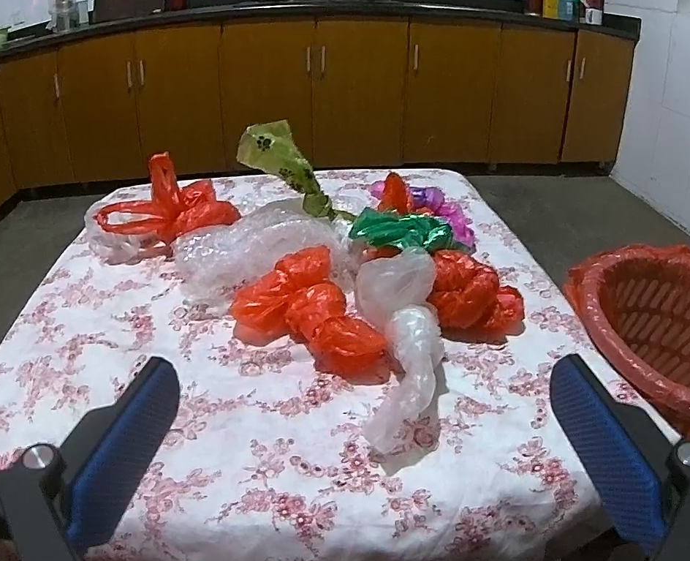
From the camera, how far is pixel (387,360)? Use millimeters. 340 millimeters.
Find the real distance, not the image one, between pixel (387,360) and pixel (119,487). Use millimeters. 273 millimeters.
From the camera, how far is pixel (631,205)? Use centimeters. 177.6 centimeters.
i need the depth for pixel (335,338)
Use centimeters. 32.2 centimeters.
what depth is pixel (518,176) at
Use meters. 2.022 meters.
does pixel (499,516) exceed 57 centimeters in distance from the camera No.
